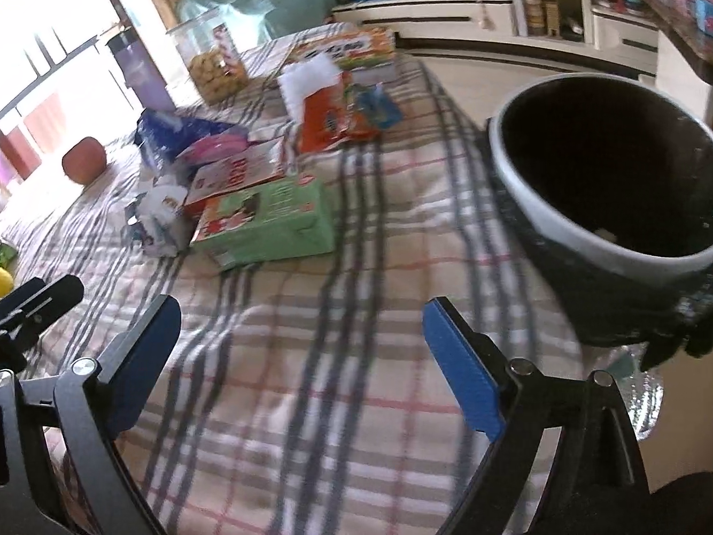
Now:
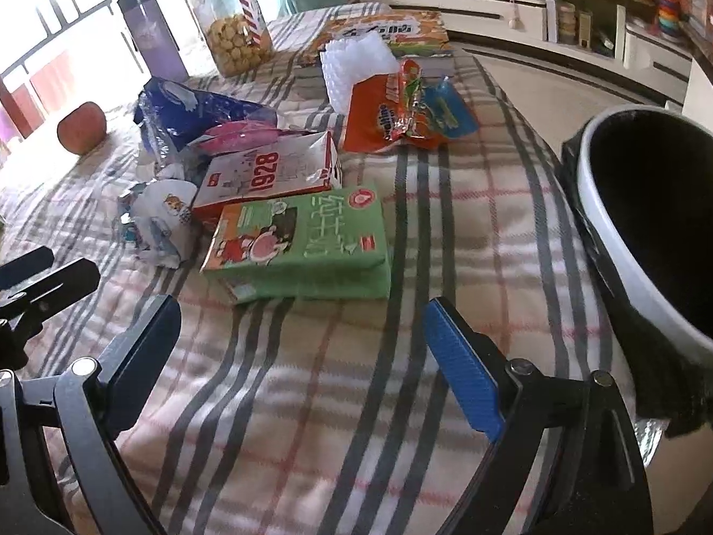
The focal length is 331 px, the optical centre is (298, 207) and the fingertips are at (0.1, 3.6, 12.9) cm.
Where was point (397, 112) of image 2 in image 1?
[339, 115]
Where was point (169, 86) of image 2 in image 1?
[160, 115]
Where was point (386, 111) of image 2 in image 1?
[331, 116]
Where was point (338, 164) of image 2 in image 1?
[296, 162]
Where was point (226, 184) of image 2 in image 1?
[210, 185]
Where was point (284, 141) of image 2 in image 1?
[252, 149]
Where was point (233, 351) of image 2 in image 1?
[220, 307]
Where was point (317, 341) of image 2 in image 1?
[278, 285]
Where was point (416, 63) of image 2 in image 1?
[351, 74]
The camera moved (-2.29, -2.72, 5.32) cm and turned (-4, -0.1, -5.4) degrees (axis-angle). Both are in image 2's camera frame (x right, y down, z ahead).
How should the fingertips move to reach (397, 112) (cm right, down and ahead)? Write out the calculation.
Same point in image 1: (339, 115)
Lens distortion: too large to triangulate
Estimated depth: about 20.3 cm
Right of the camera: about 6.5 cm
Down from the camera: about -6.3 cm
Offset = (right, down, depth) - fingertips = (6.5, -6.3, 20.3) - (0.1, 3.6, 12.9) = (6.4, -9.9, 7.4) cm
If I closed now, would that point be between the fingertips? no
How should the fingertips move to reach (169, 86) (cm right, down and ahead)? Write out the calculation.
Same point in image 1: (160, 115)
Lens distortion: too large to triangulate
Estimated depth: about 18.7 cm
Right of the camera: about -8.1 cm
Down from the camera: about -7.6 cm
Offset = (right, down, depth) - fingertips = (-8.1, -7.6, 18.7) - (0.1, 3.6, 12.9) = (-8.2, -11.2, 5.8) cm
If I closed now, would that point be between the fingertips? no
